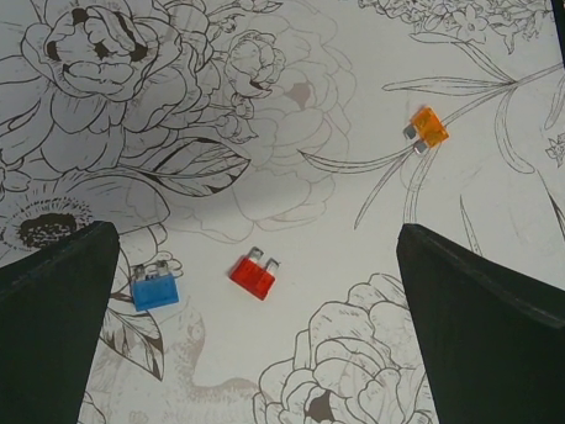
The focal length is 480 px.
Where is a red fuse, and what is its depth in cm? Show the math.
Position in the image: (257, 277)
Endpoints: (241, 261), (272, 283)
Size in the image = √((272 − 241)² + (283 − 261)²) = 38 px
True size ≈ 1.8 cm
Depth = focal length × true size / size in the image = 480 × 1.8 / 38 = 22.7 cm
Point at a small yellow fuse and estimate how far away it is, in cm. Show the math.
Position in the image: (424, 126)
Endpoints: (414, 115), (435, 146)
Size in the image = √((435 − 414)² + (146 − 115)²) = 37 px
True size ≈ 2.0 cm
Depth = focal length × true size / size in the image = 480 × 2.0 / 37 = 25.9 cm
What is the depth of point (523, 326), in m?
0.077
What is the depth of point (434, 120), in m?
0.252
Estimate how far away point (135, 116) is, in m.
0.215
